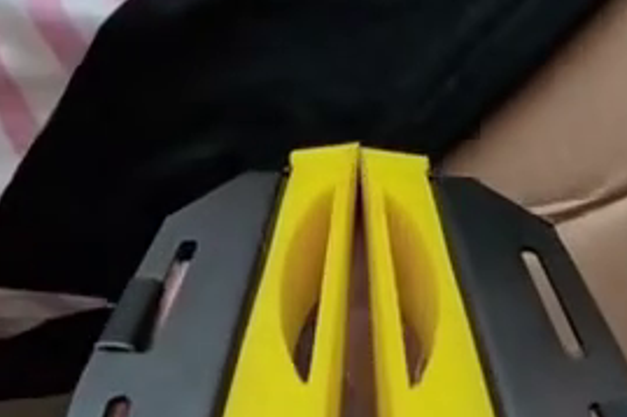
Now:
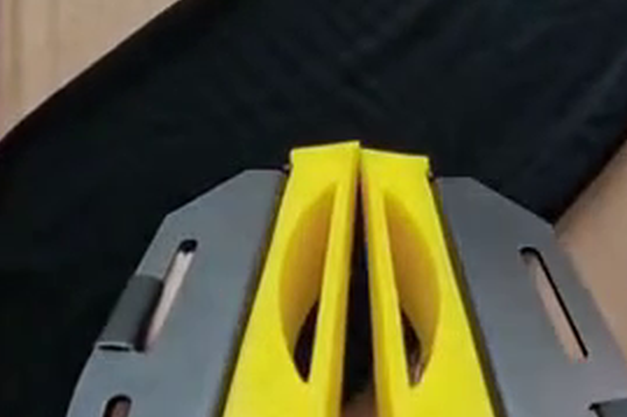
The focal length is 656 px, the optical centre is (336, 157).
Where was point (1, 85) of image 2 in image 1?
out of view
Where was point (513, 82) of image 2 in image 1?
out of view
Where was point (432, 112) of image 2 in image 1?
out of view
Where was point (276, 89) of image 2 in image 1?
out of view
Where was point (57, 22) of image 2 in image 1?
out of view
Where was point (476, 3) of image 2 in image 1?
out of view
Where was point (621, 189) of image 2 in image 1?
out of view
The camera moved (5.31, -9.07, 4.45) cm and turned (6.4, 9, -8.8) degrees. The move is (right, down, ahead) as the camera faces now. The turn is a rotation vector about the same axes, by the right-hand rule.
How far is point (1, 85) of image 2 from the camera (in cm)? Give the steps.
Same point in image 1: out of view, so can't triangulate
Depth ~ 27.7 cm
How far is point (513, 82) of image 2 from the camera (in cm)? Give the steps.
Same point in image 1: out of view, so can't triangulate
Depth ~ 27.8 cm
